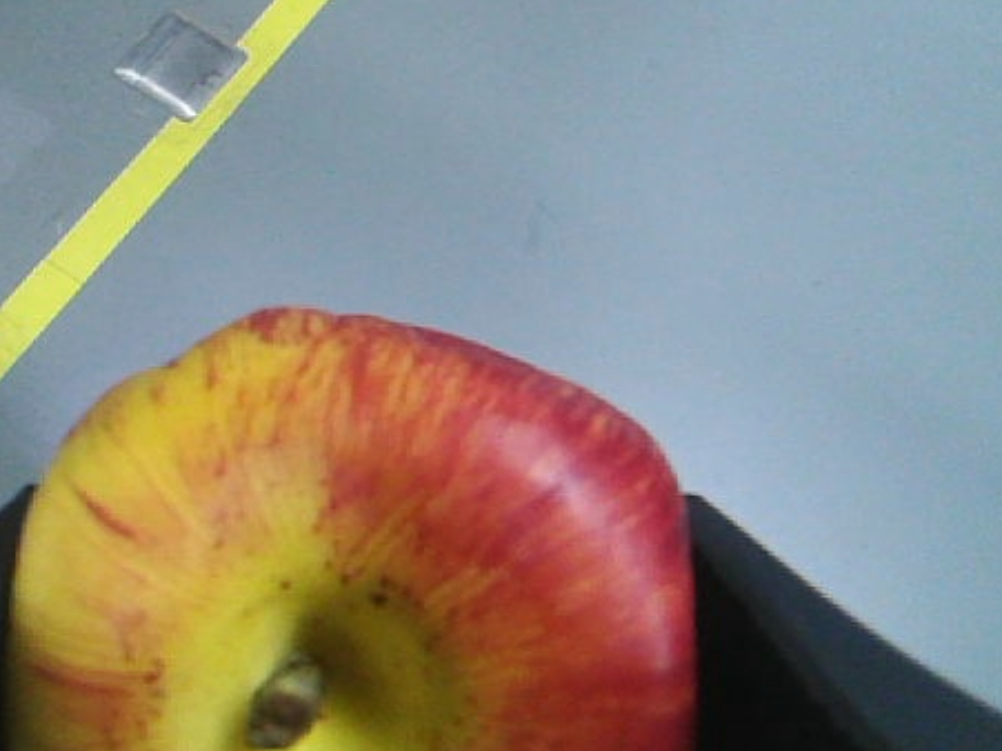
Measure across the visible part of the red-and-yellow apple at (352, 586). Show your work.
Real size ≈ 6.2 cm
Edges: (14, 586), (692, 586)
Apparent size = 692 - 14 = 678 px
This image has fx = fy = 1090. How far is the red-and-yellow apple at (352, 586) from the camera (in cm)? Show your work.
Depth = focal length * real size / apparent size = 1090 * 6.2 / 678 = 10.0 cm
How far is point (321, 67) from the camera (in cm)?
131.4
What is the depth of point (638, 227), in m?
1.229
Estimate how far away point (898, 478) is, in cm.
111.5
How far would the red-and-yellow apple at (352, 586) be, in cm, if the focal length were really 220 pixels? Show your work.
Depth = focal length * real size / apparent size = 220 * 6.2 / 678 = 2.0 cm
